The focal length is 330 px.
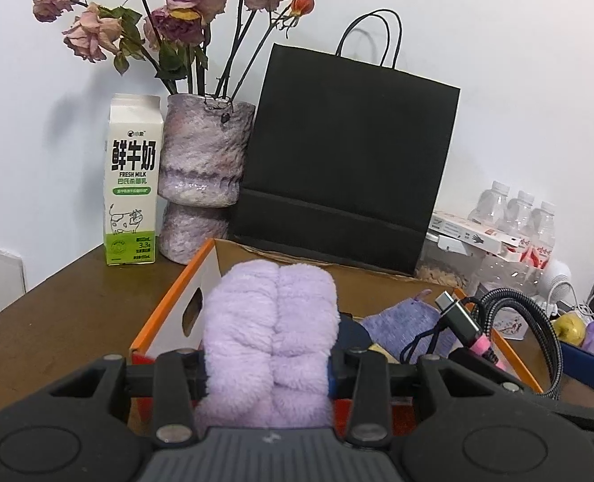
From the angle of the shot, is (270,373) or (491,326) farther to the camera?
(491,326)

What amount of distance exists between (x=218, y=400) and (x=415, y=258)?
0.400 m

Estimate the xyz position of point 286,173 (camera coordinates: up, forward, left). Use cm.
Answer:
(8.8, 42.8, 1.2)

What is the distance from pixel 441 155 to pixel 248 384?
39.6 centimetres

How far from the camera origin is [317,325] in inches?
4.55

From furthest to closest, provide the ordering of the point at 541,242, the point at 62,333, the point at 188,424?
1. the point at 541,242
2. the point at 62,333
3. the point at 188,424

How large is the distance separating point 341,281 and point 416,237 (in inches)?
4.84

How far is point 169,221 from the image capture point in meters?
0.464

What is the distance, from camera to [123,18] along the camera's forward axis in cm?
34.2

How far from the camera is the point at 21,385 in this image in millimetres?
186

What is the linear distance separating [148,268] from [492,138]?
600mm

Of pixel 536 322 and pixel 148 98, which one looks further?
pixel 148 98

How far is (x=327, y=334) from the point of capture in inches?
4.52

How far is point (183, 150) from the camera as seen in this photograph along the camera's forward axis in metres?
0.409

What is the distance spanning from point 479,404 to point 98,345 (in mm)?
317

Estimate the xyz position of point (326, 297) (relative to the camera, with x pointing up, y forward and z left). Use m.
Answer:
(-0.022, 0.129, -0.011)

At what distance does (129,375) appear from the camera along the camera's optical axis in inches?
3.43

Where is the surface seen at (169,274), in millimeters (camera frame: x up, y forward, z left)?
(-46, 436, 175)

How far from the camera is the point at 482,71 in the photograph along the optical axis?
461 mm

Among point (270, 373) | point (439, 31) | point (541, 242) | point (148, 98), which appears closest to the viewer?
point (270, 373)

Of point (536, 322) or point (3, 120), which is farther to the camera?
point (3, 120)

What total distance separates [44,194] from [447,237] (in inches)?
30.77

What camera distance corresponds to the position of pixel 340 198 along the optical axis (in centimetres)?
43.3
